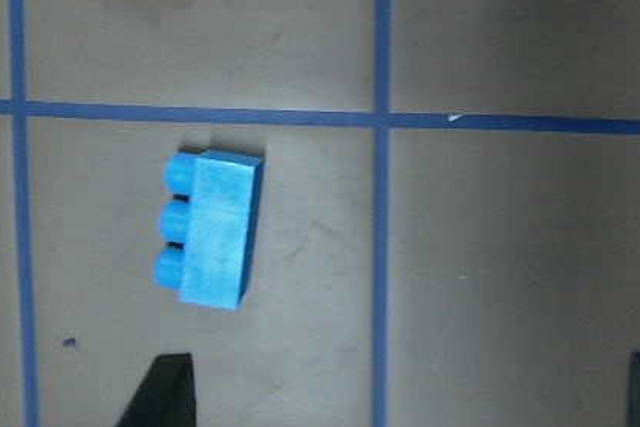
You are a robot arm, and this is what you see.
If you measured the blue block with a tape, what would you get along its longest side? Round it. Approximately 10 cm.
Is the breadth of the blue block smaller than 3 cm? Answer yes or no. No.
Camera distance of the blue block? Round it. Approximately 45 cm.
